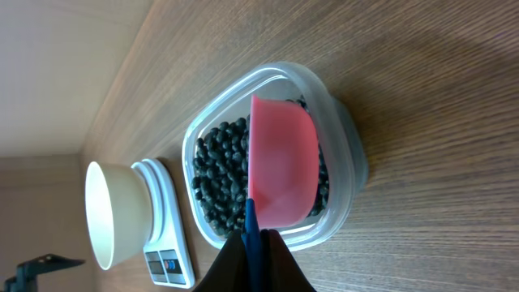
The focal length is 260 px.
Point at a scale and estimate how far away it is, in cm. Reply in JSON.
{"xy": [170, 268], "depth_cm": 42.0}
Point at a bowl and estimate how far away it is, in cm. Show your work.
Pixel: (117, 201)
Edge pixels: (113, 165), (125, 259)
Size in pixels = √((125 - 113)² + (259 - 165)²) = 95 px
True size ≈ 13.8 cm
Distance = focal length · true size / size in pixels = 260 · 13.8 / 95 = 37.8 cm
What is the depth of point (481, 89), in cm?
14.7
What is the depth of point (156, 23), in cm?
44.9
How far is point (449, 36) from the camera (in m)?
0.156
